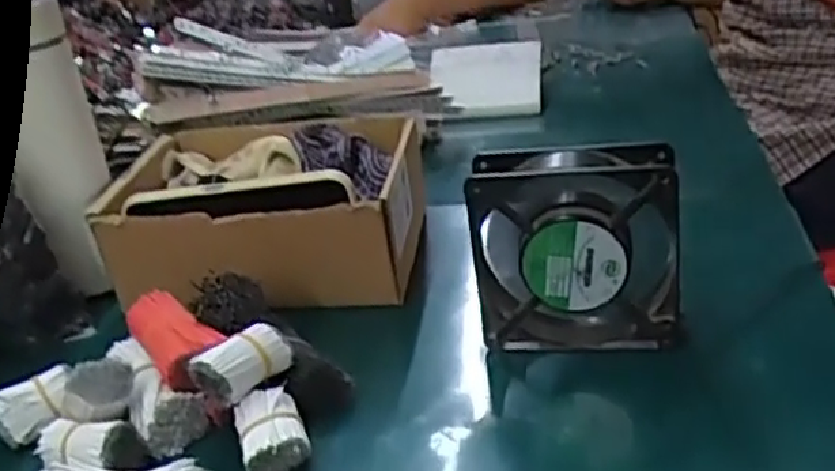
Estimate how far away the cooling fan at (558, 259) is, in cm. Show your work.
Opposite edges: (471, 247), (679, 247)
Physical size ≈ 12.5 cm
Apparent size = 679 - 471 = 208 px
Focal length ≈ 860 px
Depth = focal length · physical size / apparent size = 860 · 12.5 / 208 = 51.7 cm
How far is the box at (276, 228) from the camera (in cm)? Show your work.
Opposite edges: (86, 220), (425, 204)
Physical size ≈ 27.4 cm
Apparent size = √((425 - 86)² + (220 - 204)²) = 339 px
Depth = focal length · physical size / apparent size = 860 · 27.4 / 339 = 69.5 cm
